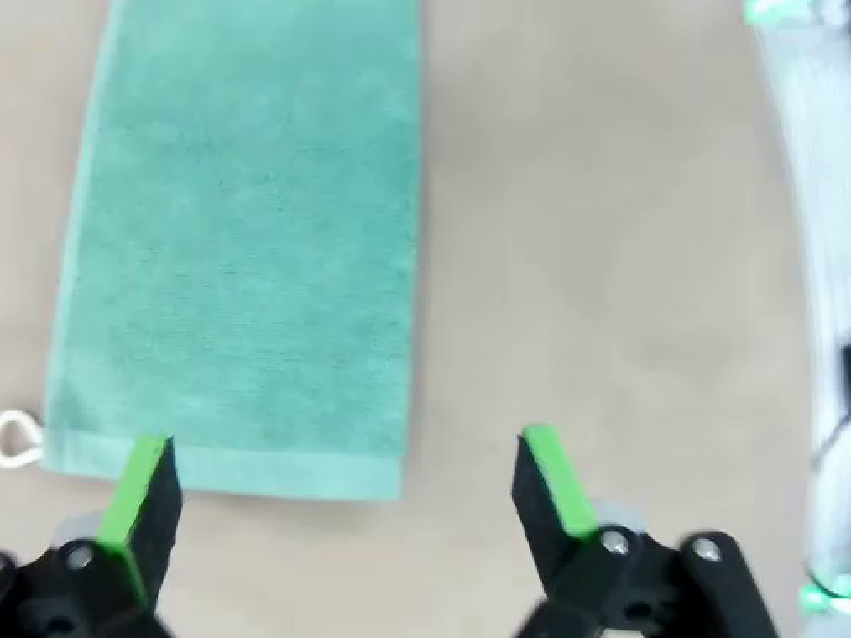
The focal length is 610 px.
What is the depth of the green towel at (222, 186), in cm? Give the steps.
True span ≈ 17.6 cm
Opposite edges: (76, 178), (421, 199)
Apparent span = sqrt((421 - 76)^2 + (199 - 178)^2) = 346 px
Depth = focal length * true span / apparent span = 610 * 17.6 / 346 = 31.0 cm
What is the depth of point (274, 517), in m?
0.266
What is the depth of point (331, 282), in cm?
28.8
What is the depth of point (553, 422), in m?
0.291
